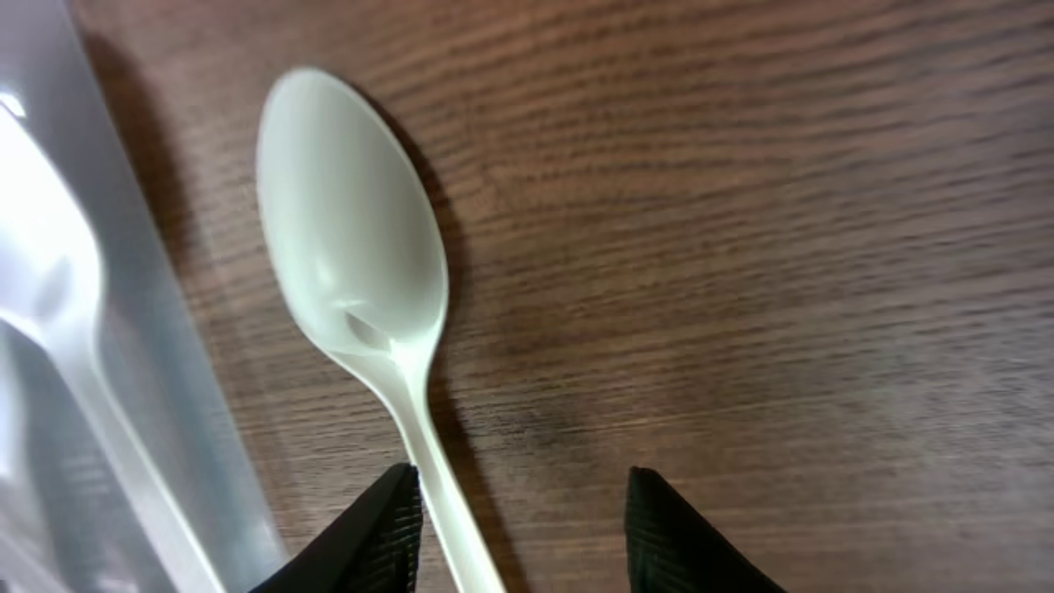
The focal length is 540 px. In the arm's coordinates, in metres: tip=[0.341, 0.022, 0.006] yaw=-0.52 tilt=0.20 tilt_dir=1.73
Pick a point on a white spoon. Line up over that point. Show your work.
White spoon: pixel (346, 211)
Spot straight below the gripper: (533, 433)
Gap right in the picture ≈ -0.036 m
Gap up in the picture ≈ 0.047 m
Picture right, in the arm's axes = (cos(yaw), sin(yaw)) = (cos(-0.52), sin(-0.52)) = (0.868, -0.497)
Picture up, in the arm's axes = (-sin(yaw), cos(yaw)) = (0.497, 0.868)
Move = gap right × picture right + gap up × picture up = -0.036 × (0.868, -0.497) + 0.047 × (0.497, 0.868) = (-0.008, 0.059) m
Target = tip + move = (0.341, 0.022) + (-0.008, 0.059) = (0.333, 0.081) m
Length of the move = √((-0.008)² + 0.059²) = 0.060 m
Lined up to begin with (within 0.02 m)? 0.060 ≥ 0.02, so no
